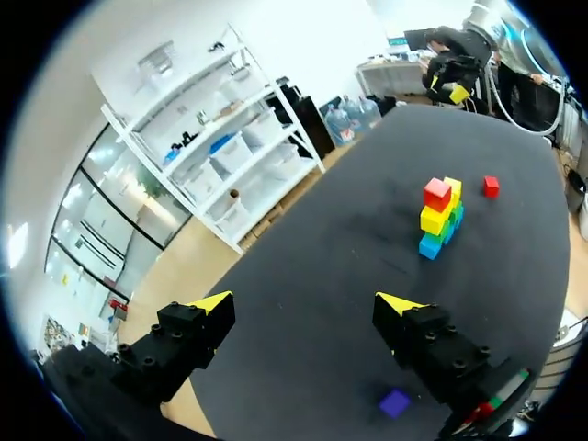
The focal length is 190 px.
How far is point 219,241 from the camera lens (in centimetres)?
195.8

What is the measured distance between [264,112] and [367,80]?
6.299 feet

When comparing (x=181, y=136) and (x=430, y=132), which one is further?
(x=181, y=136)

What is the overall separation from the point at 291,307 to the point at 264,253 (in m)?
0.163

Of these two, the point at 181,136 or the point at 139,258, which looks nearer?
the point at 181,136

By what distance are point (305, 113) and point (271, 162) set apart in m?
0.603

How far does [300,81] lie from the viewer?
5.760 feet

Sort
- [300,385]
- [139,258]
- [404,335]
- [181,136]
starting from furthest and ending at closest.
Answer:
[139,258]
[181,136]
[300,385]
[404,335]

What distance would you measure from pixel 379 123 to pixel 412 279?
0.584 meters

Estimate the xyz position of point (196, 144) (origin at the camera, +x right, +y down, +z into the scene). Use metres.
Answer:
(-0.768, -0.575, 1.157)

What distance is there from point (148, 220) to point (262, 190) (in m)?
2.173

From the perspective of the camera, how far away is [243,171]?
139.5 centimetres

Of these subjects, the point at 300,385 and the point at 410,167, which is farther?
the point at 410,167

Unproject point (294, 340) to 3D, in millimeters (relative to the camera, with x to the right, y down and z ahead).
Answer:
(-14, 192, 280)

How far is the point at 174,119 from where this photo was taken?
1.258 meters

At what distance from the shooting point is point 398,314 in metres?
0.078

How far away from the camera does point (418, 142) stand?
445 millimetres

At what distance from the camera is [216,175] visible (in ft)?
4.303

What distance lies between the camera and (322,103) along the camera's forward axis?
2022mm

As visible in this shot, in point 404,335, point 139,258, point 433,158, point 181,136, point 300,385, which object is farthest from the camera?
point 139,258

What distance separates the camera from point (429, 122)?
0.484m

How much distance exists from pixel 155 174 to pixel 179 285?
1.358 metres

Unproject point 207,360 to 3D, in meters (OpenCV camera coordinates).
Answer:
(-0.044, 0.063, 0.065)
